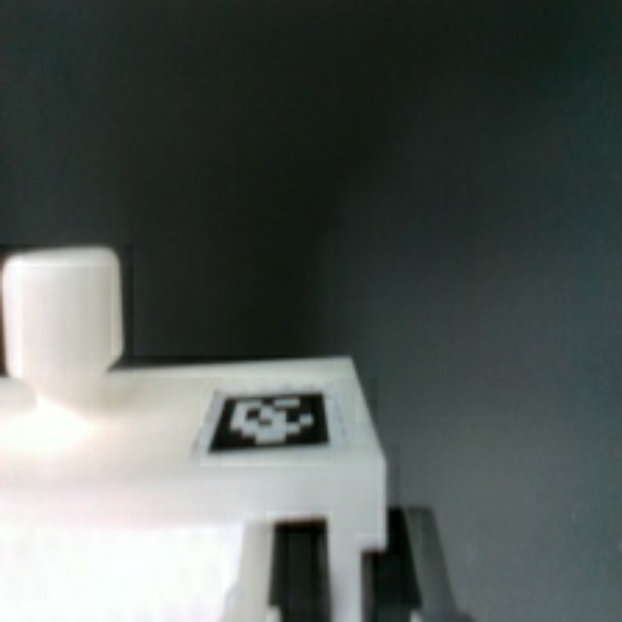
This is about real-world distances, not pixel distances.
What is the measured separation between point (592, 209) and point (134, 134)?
0.429 ft

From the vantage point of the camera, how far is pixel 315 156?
0.126 m

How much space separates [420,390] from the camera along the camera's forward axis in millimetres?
135

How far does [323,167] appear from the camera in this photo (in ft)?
0.414

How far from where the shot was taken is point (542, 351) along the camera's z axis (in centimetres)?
12.9

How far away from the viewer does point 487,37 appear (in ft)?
0.382

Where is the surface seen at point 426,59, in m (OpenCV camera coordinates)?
(0.030, -0.037, 0.119)

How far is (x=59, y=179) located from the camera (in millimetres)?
134

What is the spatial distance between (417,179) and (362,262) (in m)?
0.021

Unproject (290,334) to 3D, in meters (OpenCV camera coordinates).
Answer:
(-0.008, 0.005, 0.136)

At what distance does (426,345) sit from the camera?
0.433ft

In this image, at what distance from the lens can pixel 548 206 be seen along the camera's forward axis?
0.400ft

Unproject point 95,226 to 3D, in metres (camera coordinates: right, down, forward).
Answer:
(-0.068, -0.014, 0.136)

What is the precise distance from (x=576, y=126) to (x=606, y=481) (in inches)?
2.45

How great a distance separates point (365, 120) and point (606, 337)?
78 millimetres

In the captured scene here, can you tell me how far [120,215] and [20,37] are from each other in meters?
0.040

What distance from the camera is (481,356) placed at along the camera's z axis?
0.131 meters

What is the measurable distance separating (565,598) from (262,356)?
10.6 cm
